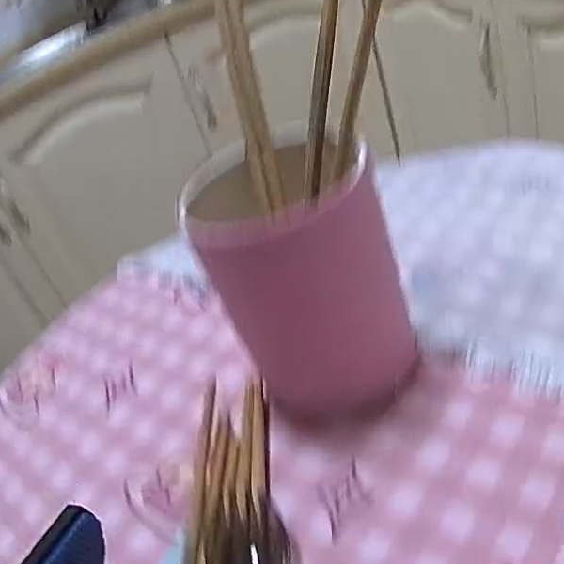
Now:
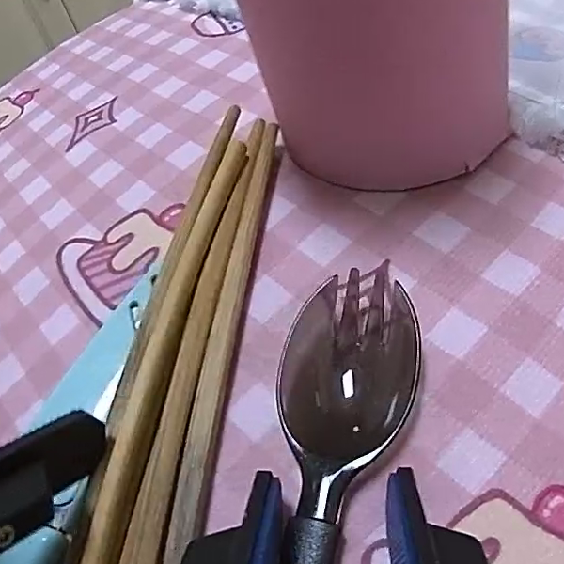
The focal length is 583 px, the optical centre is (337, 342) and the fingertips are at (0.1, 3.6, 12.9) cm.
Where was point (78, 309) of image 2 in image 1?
[152, 527]
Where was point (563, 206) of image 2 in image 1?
[461, 399]
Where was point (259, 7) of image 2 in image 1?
[245, 327]
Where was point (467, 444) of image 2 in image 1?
[424, 562]
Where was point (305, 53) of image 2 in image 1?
[277, 348]
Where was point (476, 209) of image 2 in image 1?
[405, 414]
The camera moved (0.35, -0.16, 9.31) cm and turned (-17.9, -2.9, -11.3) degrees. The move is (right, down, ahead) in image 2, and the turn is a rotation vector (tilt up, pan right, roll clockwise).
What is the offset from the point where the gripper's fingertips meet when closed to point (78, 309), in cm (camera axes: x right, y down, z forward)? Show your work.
Same point in image 1: (152, 527)
Lens distortion: large, but it mostly cancels out here
Without the rotation = (152, 527) rotated by (17.9, 2.9, 11.3) degrees = (177, 304)
Parallax in x = 177 − 78 = 99 px
Pixels from centre = 177 − 337 = -160 px
Depth = (focal length × move right − pixels from centre × move ahead) ÷ parallax = (583 × 0.35 − (-160) × 9.31) ÷ 99 = (204.05 − (-1489.6)) ÷ 99 = 1693.65 ÷ 99 = 17.1 cm
Right of the camera ≈ -8.2 cm
Down from the camera ≈ -1.0 cm
From the fingertips = (right, down, depth) − fingertips = (-8.2, -1.0, 17.1) − (0.1, 3.6, 12.9) = (-8.3, -4.6, 4.2) cm
Between the fingers? no
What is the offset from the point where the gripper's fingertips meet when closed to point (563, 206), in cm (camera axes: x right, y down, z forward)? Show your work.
Same point in image 1: (461, 399)
Lens distortion: too large to triangulate
Estimated depth ≈ 16.3 cm
Right of the camera ≈ 6.8 cm
Down from the camera ≈ -4.1 cm
From the fingertips = (right, down, depth) − fingertips = (6.8, -4.1, 16.3) − (0.1, 3.6, 12.9) = (6.7, -7.7, 3.4) cm
Between the fingers? no
